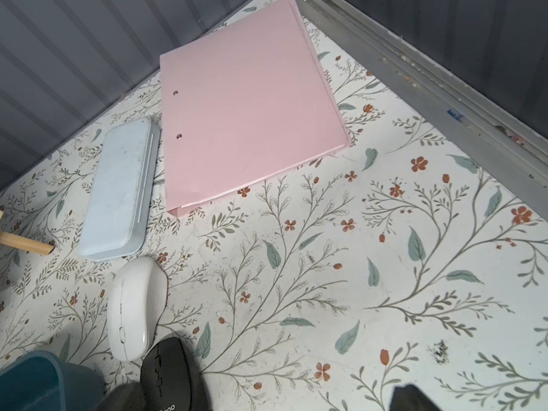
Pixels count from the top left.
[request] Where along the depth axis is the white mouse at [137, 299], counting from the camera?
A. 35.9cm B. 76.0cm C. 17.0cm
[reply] A
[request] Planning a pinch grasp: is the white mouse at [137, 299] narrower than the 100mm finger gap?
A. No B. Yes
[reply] B
